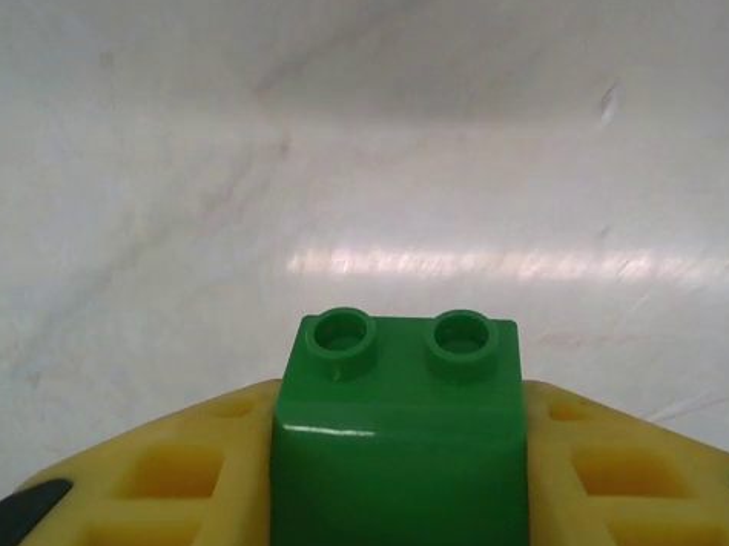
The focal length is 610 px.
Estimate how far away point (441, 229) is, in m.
0.17
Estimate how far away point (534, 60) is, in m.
0.16
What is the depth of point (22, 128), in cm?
17.4
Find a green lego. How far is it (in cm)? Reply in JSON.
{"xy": [399, 436], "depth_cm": 7.4}
